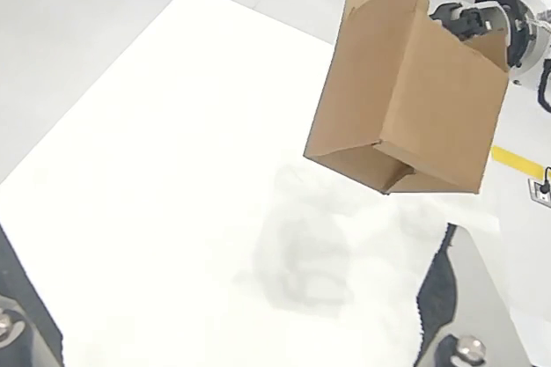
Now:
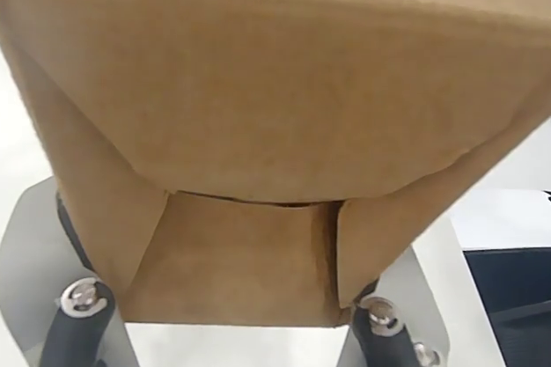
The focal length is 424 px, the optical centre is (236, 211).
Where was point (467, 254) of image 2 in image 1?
hidden
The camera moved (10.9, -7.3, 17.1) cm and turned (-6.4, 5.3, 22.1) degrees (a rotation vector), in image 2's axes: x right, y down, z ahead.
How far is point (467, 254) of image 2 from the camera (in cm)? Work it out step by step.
In image 1: hidden, so can't triangulate
Estimated depth: about 64.7 cm
